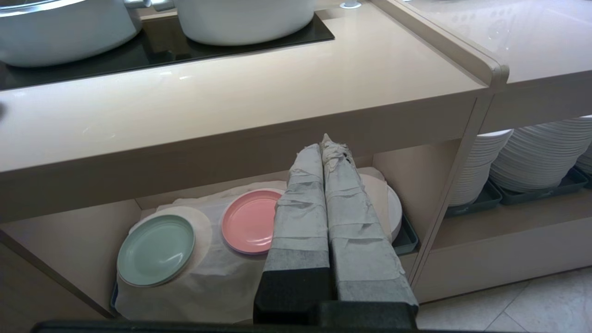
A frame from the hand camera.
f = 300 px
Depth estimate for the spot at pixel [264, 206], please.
around 83.1 cm
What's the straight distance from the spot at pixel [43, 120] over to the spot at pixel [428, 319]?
around 120.2 cm
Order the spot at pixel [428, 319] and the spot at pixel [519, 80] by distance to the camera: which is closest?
the spot at pixel [519, 80]
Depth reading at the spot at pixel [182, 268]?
around 71.3 cm
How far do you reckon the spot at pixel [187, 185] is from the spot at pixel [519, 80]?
around 54.5 cm
